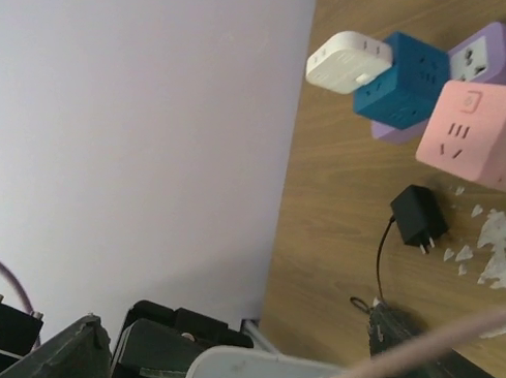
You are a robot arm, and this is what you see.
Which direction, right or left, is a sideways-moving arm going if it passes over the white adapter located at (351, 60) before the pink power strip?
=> right
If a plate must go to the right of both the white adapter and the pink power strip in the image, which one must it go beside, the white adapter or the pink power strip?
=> the pink power strip
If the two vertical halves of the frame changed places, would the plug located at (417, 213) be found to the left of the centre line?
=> yes
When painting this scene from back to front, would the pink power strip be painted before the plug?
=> no
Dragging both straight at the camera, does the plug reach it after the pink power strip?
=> yes
